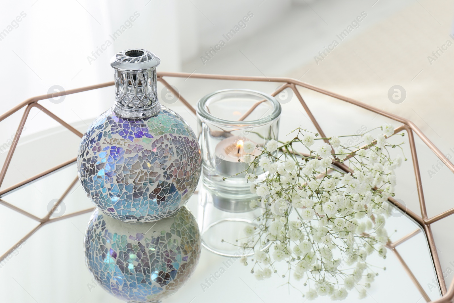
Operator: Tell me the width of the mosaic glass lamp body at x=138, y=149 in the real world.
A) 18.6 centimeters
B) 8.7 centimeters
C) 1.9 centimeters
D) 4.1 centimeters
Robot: B
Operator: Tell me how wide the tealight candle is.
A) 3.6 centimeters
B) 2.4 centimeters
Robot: A
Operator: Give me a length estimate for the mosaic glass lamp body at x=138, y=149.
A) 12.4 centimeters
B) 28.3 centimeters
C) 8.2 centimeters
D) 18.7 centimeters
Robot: A
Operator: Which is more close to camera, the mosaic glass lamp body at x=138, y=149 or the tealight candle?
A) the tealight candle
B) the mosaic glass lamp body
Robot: B
